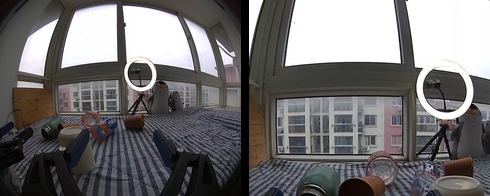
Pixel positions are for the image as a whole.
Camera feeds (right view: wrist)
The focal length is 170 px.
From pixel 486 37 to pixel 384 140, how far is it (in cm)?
105.9

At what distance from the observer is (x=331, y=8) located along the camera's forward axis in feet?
2.87

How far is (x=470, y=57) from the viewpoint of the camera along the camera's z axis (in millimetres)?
945

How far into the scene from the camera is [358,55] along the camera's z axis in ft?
2.75

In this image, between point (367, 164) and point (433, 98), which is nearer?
point (367, 164)

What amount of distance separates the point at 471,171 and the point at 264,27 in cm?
109.1

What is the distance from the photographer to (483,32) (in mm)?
997

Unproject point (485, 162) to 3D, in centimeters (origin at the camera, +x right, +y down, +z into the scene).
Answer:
(52.2, 24.5, 59.7)

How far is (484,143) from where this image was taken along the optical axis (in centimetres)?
74.6

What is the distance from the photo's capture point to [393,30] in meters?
0.88

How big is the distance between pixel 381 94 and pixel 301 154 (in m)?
0.49

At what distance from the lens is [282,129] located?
78.2 centimetres

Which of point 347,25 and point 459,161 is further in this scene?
point 347,25

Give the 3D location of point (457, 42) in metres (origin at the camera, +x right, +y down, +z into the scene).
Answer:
(0.542, -0.375, 0.947)

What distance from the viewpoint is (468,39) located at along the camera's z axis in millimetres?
964

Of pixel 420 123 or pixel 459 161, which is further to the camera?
pixel 420 123

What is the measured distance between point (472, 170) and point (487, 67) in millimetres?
872
